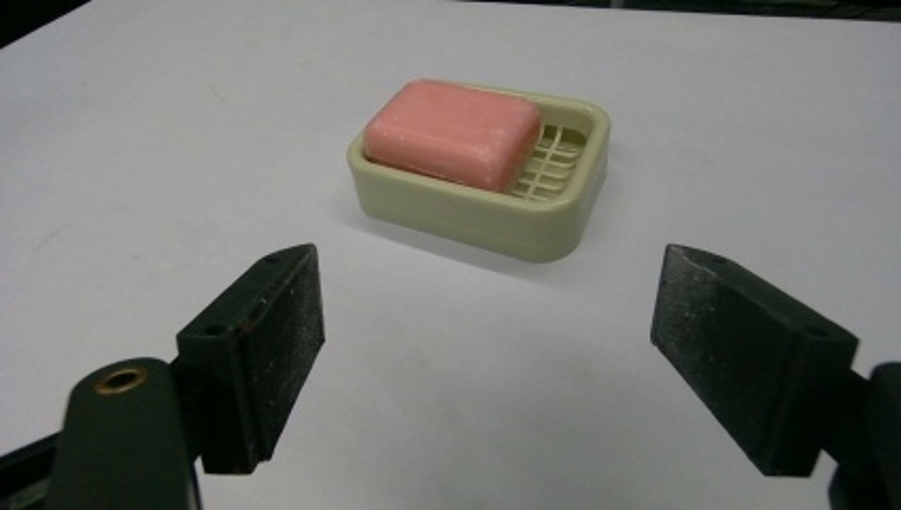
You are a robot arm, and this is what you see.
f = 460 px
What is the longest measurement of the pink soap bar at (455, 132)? 7.7 cm
